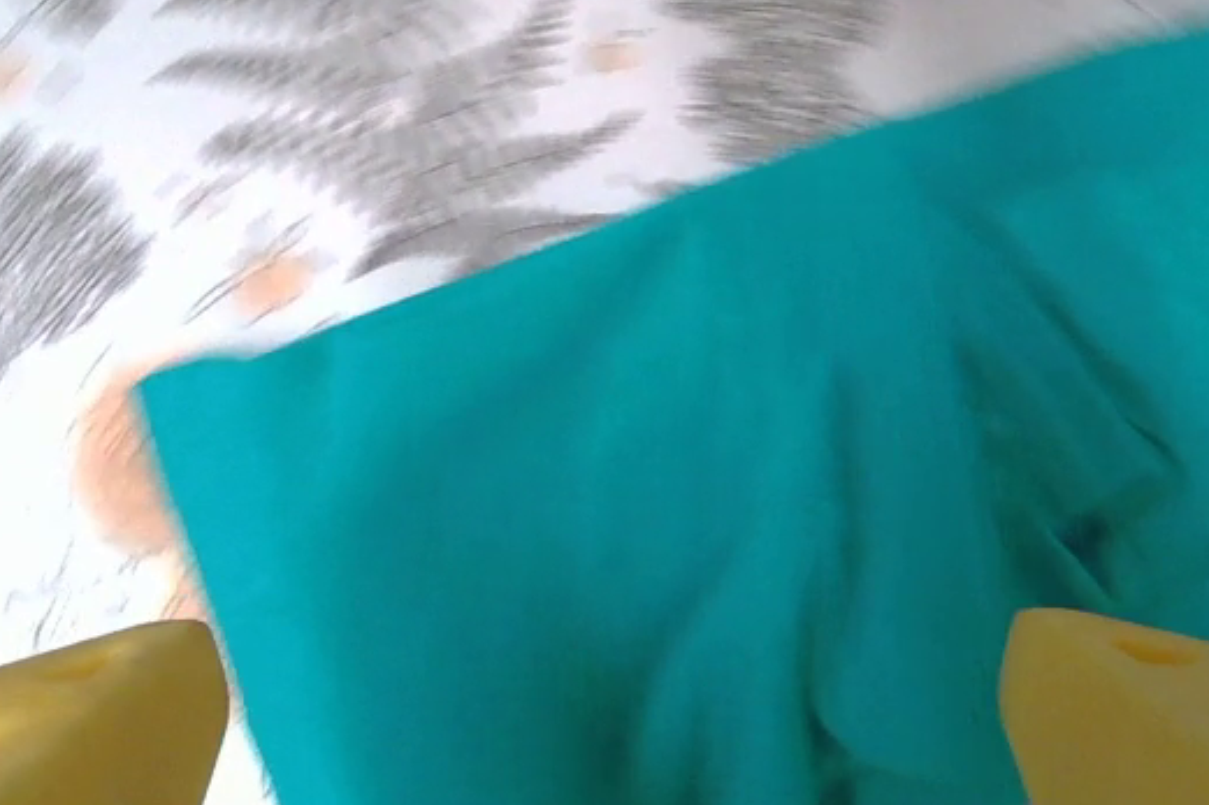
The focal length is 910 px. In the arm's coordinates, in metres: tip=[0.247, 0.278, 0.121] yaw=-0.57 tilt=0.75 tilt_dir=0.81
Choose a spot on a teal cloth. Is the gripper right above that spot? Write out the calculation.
Teal cloth: at (620, 553)
Going straight down, the gripper lands at: (529, 625)
Gap right in the picture ≈ 0.020 m
Gap up in the picture ≈ 0.014 m
Picture right, in the arm's axes = (cos(yaw), sin(yaw)) = (cos(-0.57), sin(-0.57)) = (0.842, -0.540)
Picture up, in the arm's axes = (-sin(yaw), cos(yaw)) = (0.540, 0.842)
Move = gap right * picture right + gap up * picture up = 0.020 * (0.842, -0.540) + 0.014 * (0.540, 0.842) = (0.024, 0.001) m
Target = tip + move = (0.247, 0.278) + (0.024, 0.001) = (0.271, 0.279) m
Distance to move = sqrt(0.024^2 + 0.001^2) = 0.024 m
Lined up (within 0.02 m)? 0.024 >= 0.02, so no
